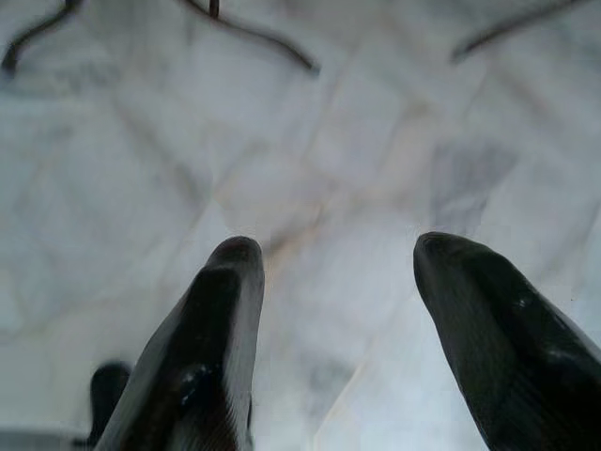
Is the surface at <396, 424> more distant from the camera than 10 inches? Return a boolean.
true
Estimate the camera's range to the surface at <376, 341>.
about 26.5 inches
Depth estimate for the surface at <450, 77>, please.
about 33.9 inches
Which one is farther, camera-wise: the surface at <95, 411> or the surface at <340, 85>?
the surface at <340, 85>
Check whether the distance from the camera to the surface at <320, 217> is below 50 inches. Return a boolean.
true
